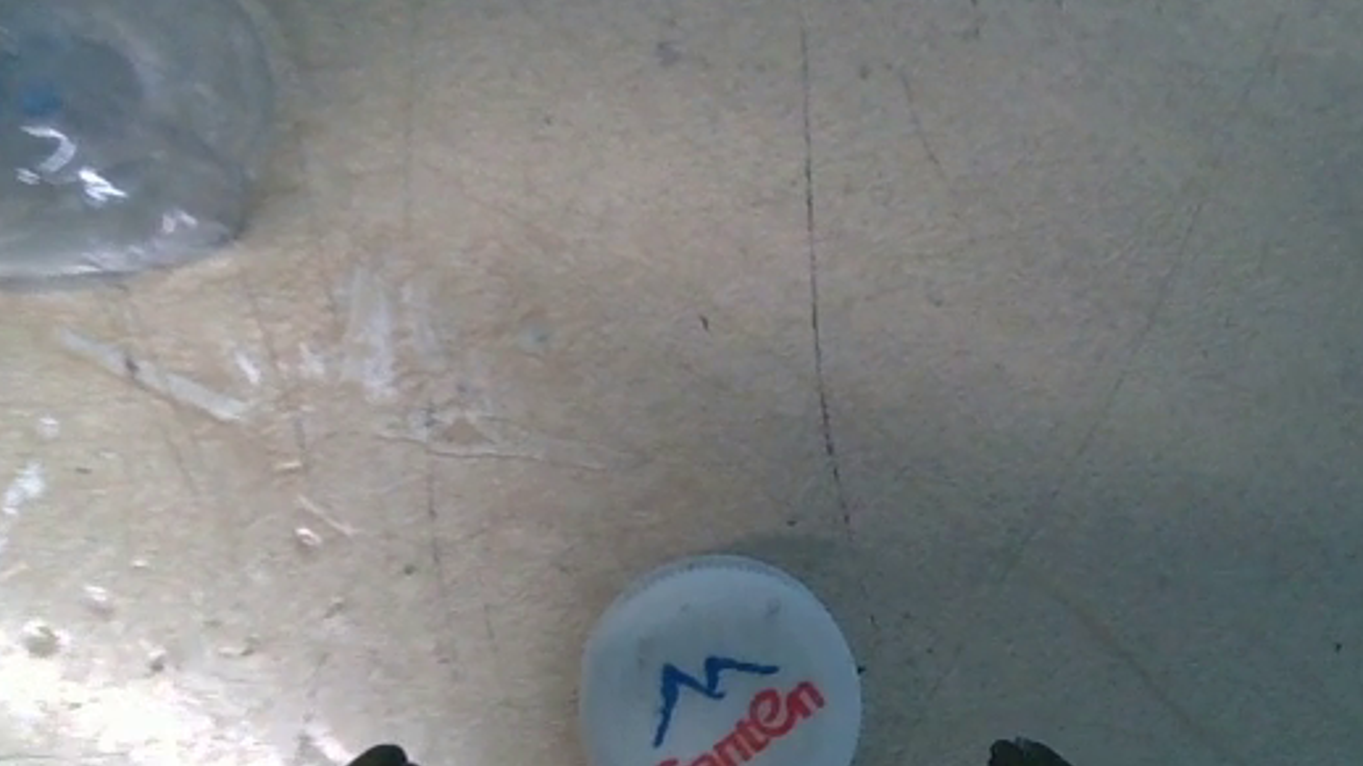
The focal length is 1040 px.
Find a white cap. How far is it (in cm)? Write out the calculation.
Location: (719, 680)
Edge pixels: (582, 702), (859, 702)
Size in the image = 859 − 582 = 277 px
True size ≈ 3.2 cm
Depth = focal length × true size ÷ size in the image = 1040 × 3.2 ÷ 277 = 12.0 cm
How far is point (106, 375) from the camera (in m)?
0.125
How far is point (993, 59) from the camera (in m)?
0.126
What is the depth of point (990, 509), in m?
0.127
